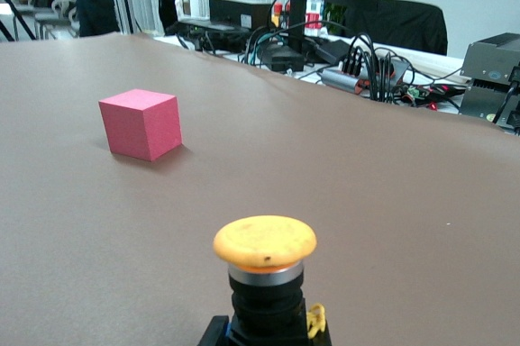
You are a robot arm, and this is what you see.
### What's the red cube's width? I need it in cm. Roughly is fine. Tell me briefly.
Maybe 8 centimeters.

